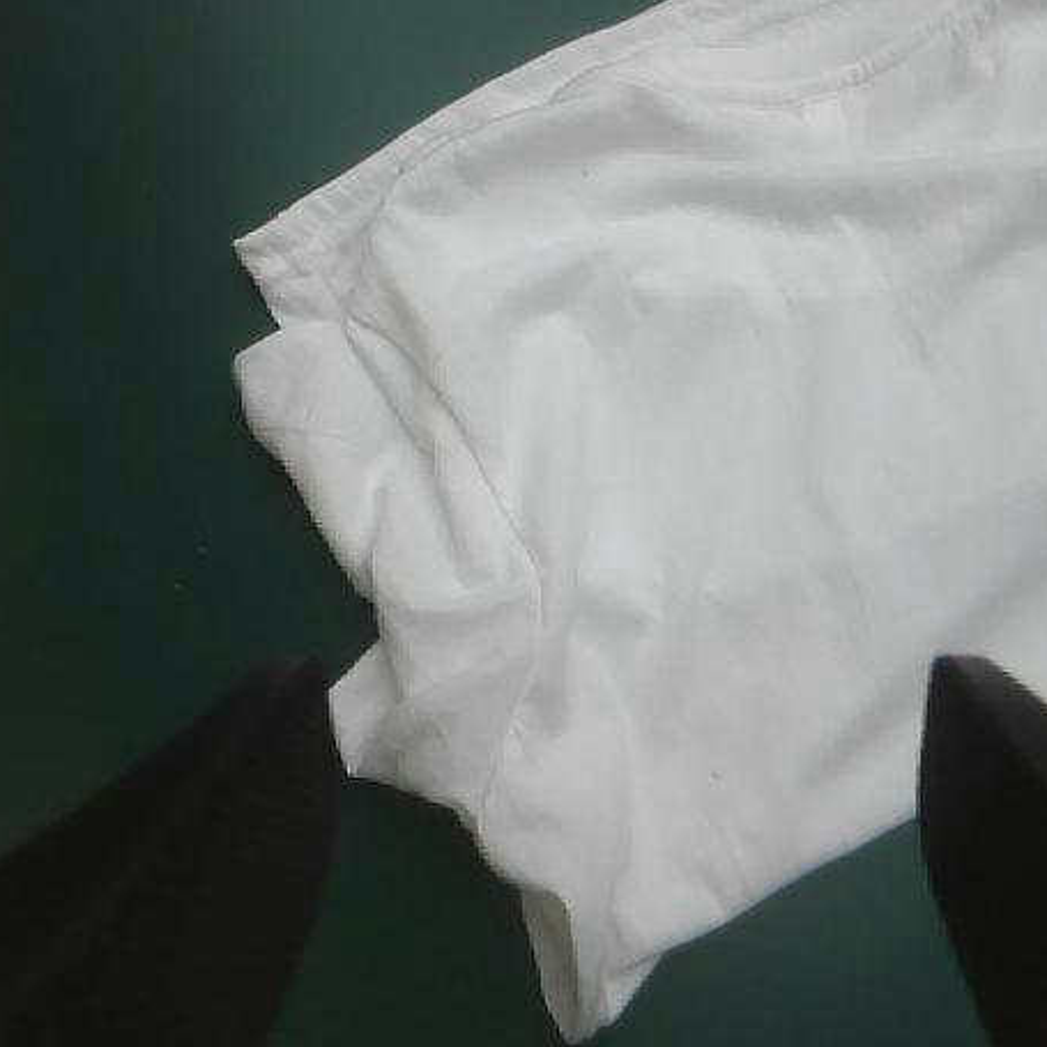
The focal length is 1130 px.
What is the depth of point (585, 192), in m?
0.409
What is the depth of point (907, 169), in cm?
41.8
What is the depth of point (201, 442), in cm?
37.8
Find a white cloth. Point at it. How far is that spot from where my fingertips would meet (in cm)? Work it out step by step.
Where the fingertips would meet: pixel (642, 736), depth ≈ 12.0 cm
White cloth: pixel (882, 309), depth ≈ 40.3 cm
Ahead = object depth − fingertip depth = 40.3 − 12.0 = 28.3 cm
Right of the fingertips ≈ 8.9 cm
Down from the fingertips ≈ -7.7 cm
Total distance = √(ahead² + right² + down²) = √(28.3² + 8.9² + (-7.7)²) = 30.6 cm
